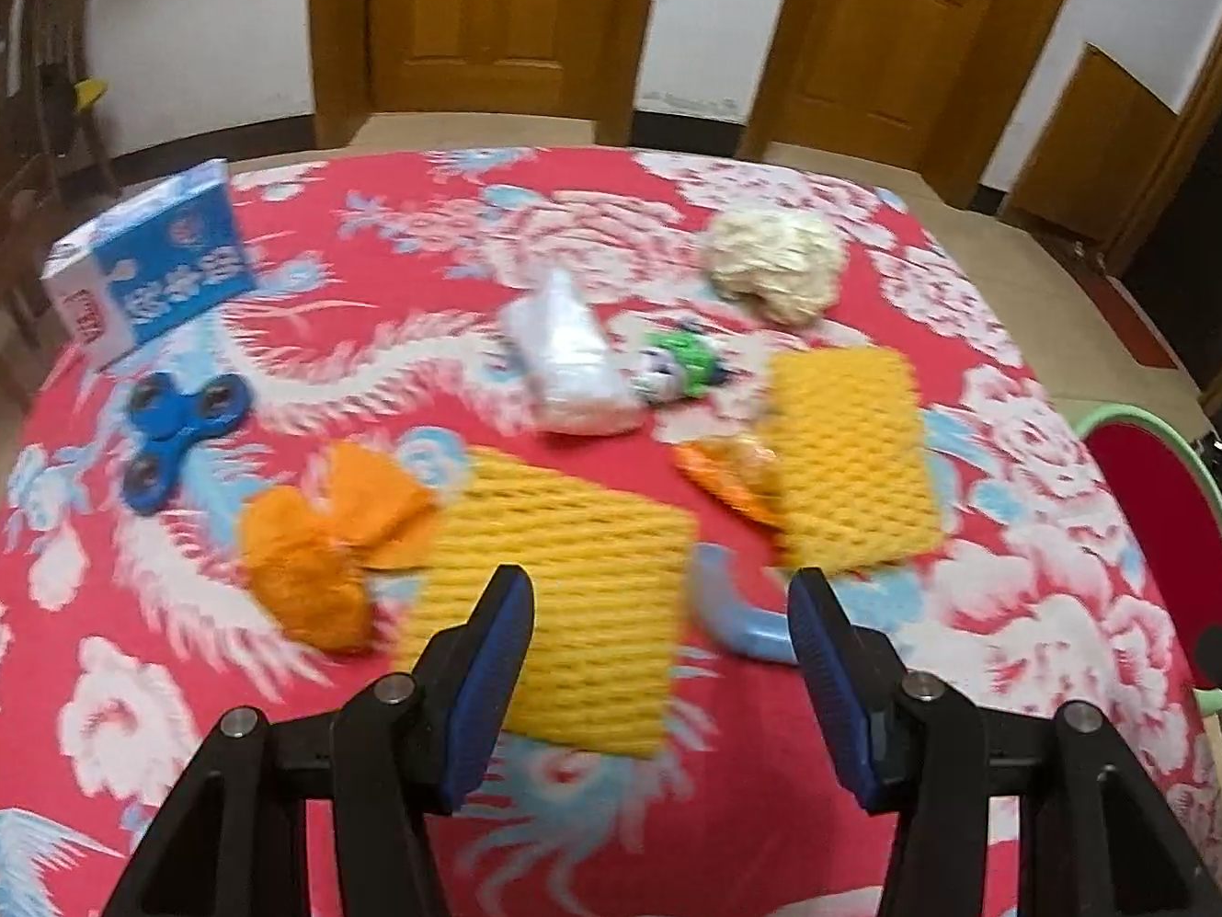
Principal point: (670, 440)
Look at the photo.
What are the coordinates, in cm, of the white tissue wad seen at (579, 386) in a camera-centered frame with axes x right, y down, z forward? (-2.9, -1.6, 18.8)
